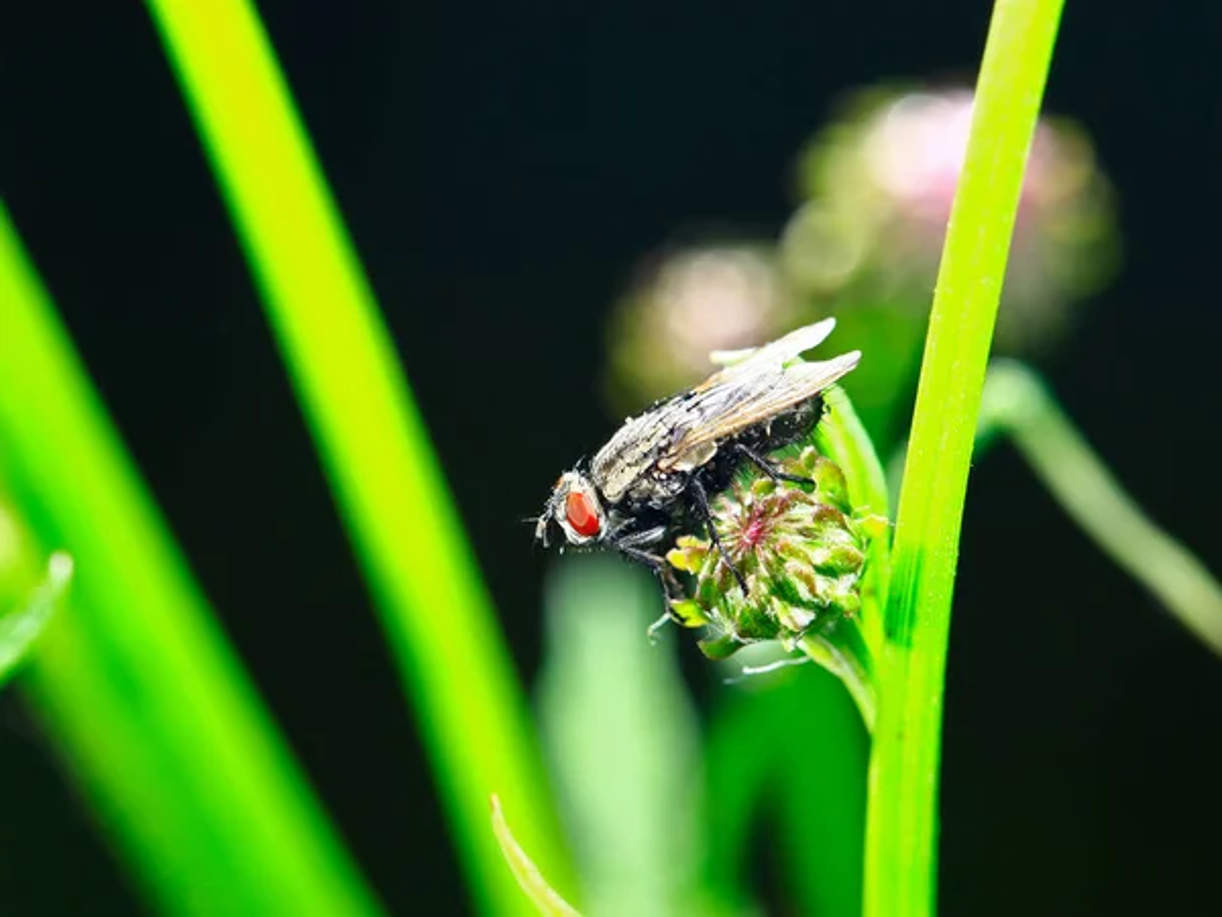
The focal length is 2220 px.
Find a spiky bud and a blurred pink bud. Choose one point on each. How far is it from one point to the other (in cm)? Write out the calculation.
Spiky bud: at (776, 559), depth ≈ 5.0 cm
Blurred pink bud: at (913, 212), depth ≈ 8.2 cm
Difference in the image plane ≈ 1.4 cm
Depth difference = 8.2 − 5.0 = 3.2 cm
Straight-line distance = √(difference in the image plane² + depth difference²) = √(1.4² + 3.2²) = 3.5 cm
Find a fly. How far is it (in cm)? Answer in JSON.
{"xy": [691, 453], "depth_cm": 5.8}
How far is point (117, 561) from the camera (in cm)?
5.8
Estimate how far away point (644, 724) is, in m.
0.085
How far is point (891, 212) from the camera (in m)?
0.082
